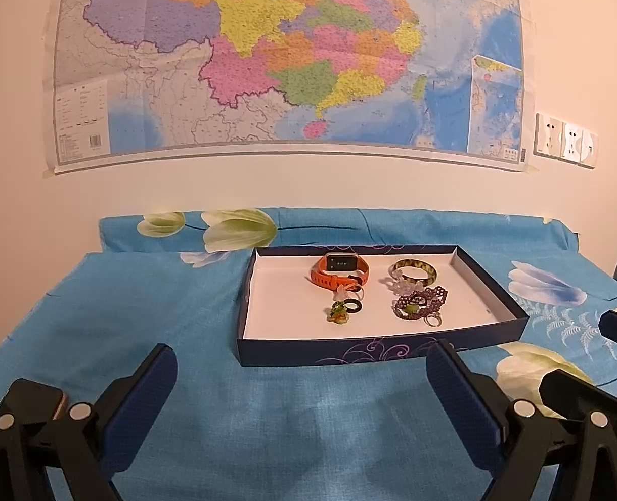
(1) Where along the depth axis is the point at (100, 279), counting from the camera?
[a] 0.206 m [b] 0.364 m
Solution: b
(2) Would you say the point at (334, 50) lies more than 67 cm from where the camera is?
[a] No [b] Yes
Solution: a
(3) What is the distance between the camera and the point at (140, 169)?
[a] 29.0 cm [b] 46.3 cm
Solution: b
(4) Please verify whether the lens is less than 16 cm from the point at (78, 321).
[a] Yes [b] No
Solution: b
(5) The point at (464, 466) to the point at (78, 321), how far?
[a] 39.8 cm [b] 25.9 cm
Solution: a
